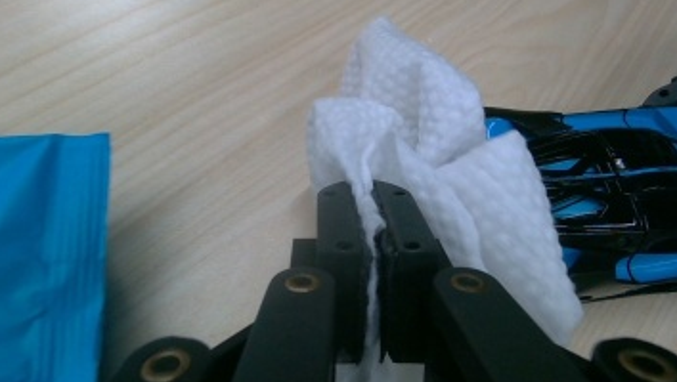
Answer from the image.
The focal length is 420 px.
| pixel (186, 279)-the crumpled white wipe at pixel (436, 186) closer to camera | The crumpled white wipe at pixel (436, 186). |
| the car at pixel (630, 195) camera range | 12.8 cm. |
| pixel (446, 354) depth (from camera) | 6.7 cm. |
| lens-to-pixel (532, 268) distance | 9.2 cm. |
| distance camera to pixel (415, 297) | 7.4 cm. |
